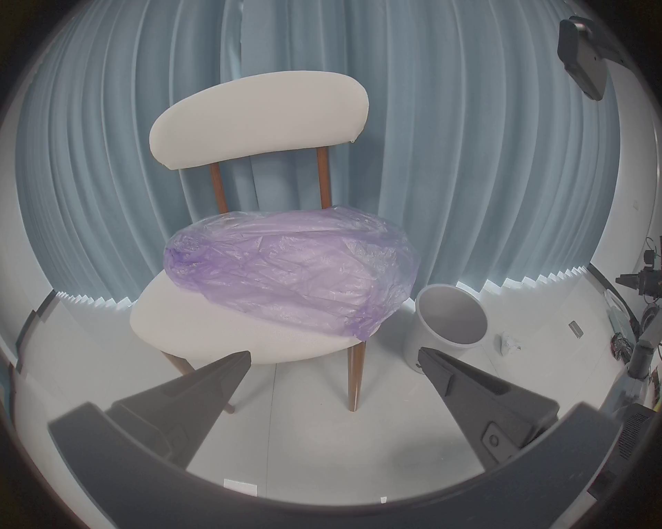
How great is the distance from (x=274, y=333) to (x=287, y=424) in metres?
0.442

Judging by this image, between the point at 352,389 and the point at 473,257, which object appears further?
the point at 473,257

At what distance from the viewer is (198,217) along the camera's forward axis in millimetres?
448

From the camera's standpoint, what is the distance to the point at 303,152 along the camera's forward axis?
47.8 centimetres

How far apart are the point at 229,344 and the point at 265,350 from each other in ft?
0.131

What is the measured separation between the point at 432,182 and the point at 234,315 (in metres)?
0.589

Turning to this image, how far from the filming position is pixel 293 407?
42.8cm

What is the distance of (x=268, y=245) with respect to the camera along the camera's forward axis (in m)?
0.248

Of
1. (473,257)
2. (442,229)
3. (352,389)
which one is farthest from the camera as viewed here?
(473,257)

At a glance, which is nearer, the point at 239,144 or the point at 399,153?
the point at 239,144

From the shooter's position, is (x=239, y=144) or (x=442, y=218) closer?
(x=239, y=144)

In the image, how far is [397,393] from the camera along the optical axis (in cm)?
46.2

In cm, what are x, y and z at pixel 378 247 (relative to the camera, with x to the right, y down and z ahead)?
(6.4, -2.4, 23.5)

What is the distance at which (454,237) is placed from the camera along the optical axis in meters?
0.594

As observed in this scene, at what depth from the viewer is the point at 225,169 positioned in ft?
1.357

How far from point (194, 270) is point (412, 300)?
2.492ft

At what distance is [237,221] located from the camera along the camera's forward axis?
31.6 centimetres

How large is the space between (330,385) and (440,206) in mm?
648

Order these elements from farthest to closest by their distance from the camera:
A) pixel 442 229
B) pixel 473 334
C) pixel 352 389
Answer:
1. pixel 442 229
2. pixel 473 334
3. pixel 352 389

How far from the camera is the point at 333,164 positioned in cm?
42.2

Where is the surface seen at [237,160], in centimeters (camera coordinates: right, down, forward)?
(-25.9, -29.1, 41.5)

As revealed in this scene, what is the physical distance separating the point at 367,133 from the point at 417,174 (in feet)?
0.648

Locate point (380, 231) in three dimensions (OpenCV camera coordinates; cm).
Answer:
(8.2, -5.5, 28.7)
